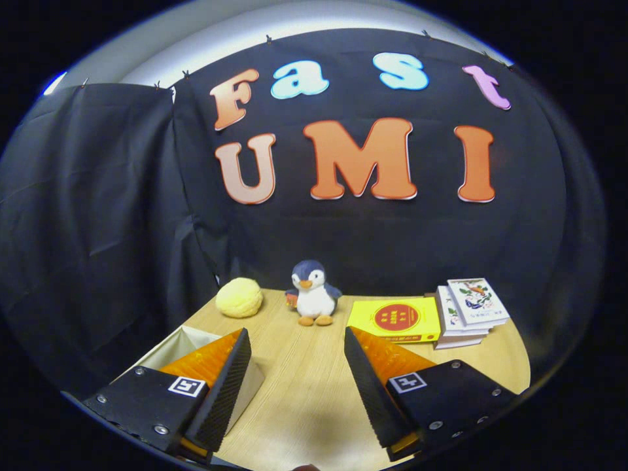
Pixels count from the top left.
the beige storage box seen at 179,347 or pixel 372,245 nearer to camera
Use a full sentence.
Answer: For the beige storage box seen at 179,347 versus pixel 372,245, closer to the camera is the beige storage box seen at 179,347.
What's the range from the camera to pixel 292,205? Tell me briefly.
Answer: Pixel 292,205 lies at roughly 32.9 inches from the camera.
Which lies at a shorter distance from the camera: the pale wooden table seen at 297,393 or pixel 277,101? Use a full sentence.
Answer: Of pixel 277,101 and the pale wooden table seen at 297,393, the one nearer the lens is the pale wooden table seen at 297,393.
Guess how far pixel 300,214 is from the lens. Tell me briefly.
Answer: Measured from the camera, pixel 300,214 is 33.0 inches away.
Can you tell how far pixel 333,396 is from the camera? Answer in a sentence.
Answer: The distance from the camera to pixel 333,396 comes out to 13.8 inches.
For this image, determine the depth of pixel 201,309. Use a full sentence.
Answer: The estimated depth of pixel 201,309 from the camera is 28.1 inches.
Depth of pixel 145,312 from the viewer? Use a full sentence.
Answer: Seen from the camera, pixel 145,312 lies at a depth of 30.0 inches.
